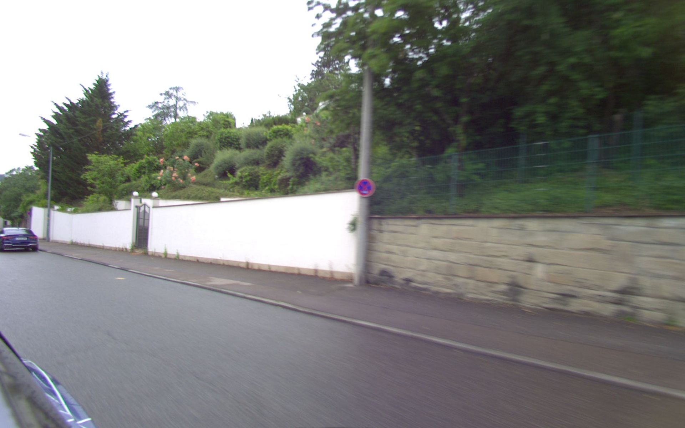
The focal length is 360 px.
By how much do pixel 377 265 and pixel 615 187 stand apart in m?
4.85

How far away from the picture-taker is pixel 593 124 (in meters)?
8.76

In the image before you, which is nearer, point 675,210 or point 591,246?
point 675,210

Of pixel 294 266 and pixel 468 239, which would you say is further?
pixel 294 266

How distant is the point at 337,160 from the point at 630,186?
22.6 feet

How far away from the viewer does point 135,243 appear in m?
19.1

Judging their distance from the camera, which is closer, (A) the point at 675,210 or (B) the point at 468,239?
(A) the point at 675,210

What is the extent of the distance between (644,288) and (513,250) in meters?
1.86

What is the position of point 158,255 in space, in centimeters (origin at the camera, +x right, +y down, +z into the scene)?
(-837, 196, 1664)

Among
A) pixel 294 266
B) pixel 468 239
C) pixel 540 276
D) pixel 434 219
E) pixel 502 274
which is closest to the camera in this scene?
pixel 540 276

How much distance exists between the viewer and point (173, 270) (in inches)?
461

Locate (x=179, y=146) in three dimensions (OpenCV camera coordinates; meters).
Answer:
(-14.05, -5.79, 31.78)

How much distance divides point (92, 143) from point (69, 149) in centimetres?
215

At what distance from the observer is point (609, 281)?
5.57 m

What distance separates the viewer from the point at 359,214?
894 cm

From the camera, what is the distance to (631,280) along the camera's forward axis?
5353 millimetres

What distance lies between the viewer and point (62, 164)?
31558 millimetres

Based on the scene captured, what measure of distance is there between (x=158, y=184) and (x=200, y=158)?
6407mm

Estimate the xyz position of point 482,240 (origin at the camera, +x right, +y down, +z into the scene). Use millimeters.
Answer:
(2813, 528, 6897)

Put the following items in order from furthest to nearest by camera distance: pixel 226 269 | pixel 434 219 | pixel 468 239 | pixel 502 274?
1. pixel 226 269
2. pixel 434 219
3. pixel 468 239
4. pixel 502 274

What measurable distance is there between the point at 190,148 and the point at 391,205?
24.4 metres

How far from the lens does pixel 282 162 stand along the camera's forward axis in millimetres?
17630

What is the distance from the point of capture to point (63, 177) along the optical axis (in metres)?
31.1
